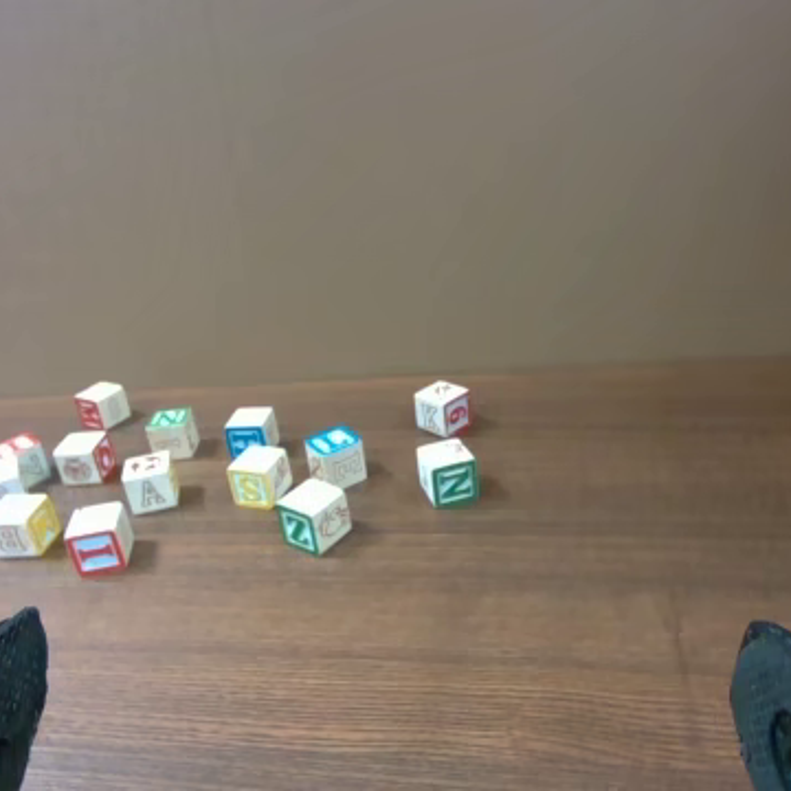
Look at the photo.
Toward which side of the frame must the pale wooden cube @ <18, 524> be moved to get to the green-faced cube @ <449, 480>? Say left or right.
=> right
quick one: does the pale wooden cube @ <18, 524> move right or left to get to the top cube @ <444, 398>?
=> right
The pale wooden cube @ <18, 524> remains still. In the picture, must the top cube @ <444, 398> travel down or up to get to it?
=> down
